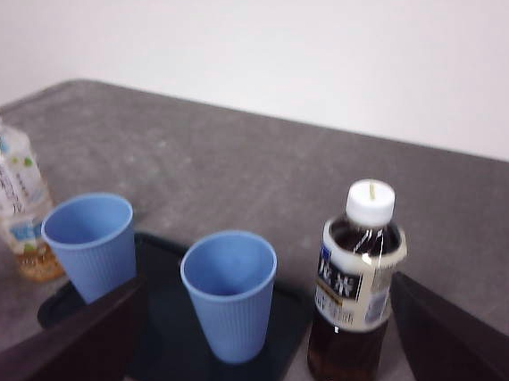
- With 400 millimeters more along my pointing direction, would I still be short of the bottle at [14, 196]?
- No
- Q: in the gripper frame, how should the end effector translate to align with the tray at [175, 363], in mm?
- Go 90 millimeters to the left and 222 millimeters down.
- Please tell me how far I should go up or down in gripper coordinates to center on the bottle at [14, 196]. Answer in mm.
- The up/down move of the end effector in its own frame that lines it up with the bottle at [14, 196] is 79 millimeters down.
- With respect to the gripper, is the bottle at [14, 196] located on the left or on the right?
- Going by the photo, left.
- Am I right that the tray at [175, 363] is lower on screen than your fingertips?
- Yes.
